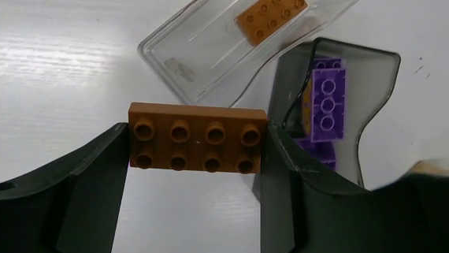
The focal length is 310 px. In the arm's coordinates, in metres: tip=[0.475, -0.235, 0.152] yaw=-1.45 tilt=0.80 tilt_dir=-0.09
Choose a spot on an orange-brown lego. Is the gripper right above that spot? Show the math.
Orange-brown lego: at (198, 139)
Where the gripper would land: (184, 132)
Error right in the picture: about 0.004 m
Error up in the picture: about 0.000 m
Picture right, in the arm's axes = (cos(yaw), sin(yaw)) = (cos(-1.45), sin(-1.45)) = (0.121, -0.993)
Picture up, in the arm's axes = (-sin(yaw), cos(yaw)) = (0.993, 0.121)
Move = error right * picture right + error up * picture up = 0.004 * (0.121, -0.993) + 0.000 * (0.993, 0.121) = (0.000, -0.004) m
New position = tip + move = (0.475, -0.235) + (0.000, -0.004) = (0.475, -0.239) m
Length of the move = sqrt(0.000^2 + (-0.004)^2) = 0.004 m
Lined up (within 0.02 m)? 0.004 < 0.02, so yes
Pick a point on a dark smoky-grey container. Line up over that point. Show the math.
Dark smoky-grey container: at (362, 75)
Where the gripper would land: (184, 132)
Error right in the picture: about 0.167 m
Error up in the picture: about 0.024 m
Picture right, in the arm's axes = (cos(yaw), sin(yaw)) = (cos(-1.45), sin(-1.45)) = (0.121, -0.993)
Picture up, in the arm's axes = (-sin(yaw), cos(yaw)) = (0.993, 0.121)
Move = error right * picture right + error up * picture up = 0.167 * (0.121, -0.993) + 0.024 * (0.993, 0.121) = (0.044, -0.163) m
New position = tip + move = (0.475, -0.235) + (0.044, -0.163) = (0.519, -0.398) m
Length of the move = sqrt(0.044^2 + (-0.163)^2) = 0.169 m
Lined up before the move (within 0.02 m)? 0.169 >= 0.02, so no
